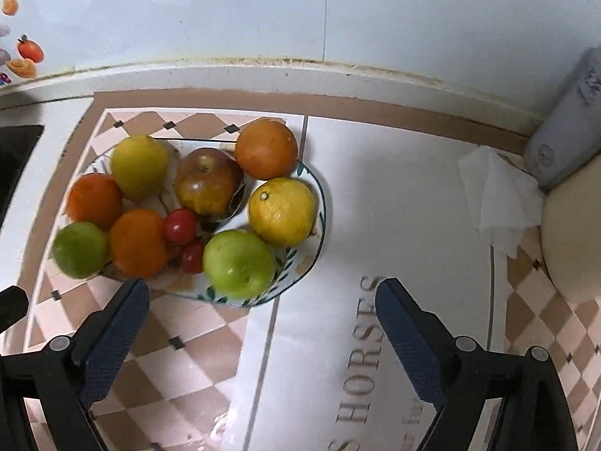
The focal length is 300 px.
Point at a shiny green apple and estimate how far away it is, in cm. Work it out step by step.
Position in the image: (239, 264)
Edge pixels: (222, 232), (256, 296)
Size in the image = √((256 − 222)² + (296 − 232)²) = 72 px
Actual size ≈ 5.5 cm
Depth = focal length × actual size ÷ size in the image = 300 × 5.5 ÷ 72 = 22.9 cm
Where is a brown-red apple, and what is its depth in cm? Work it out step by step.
Position in the image: (209, 184)
Edge pixels: (191, 210), (222, 151)
Size in the image = √((222 − 191)² + (210 − 151)²) = 67 px
Actual size ≈ 5.6 cm
Depth = focal length × actual size ÷ size in the image = 300 × 5.6 ÷ 67 = 25.1 cm
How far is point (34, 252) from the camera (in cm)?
30.0
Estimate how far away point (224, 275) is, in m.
0.212
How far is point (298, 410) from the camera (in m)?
0.211
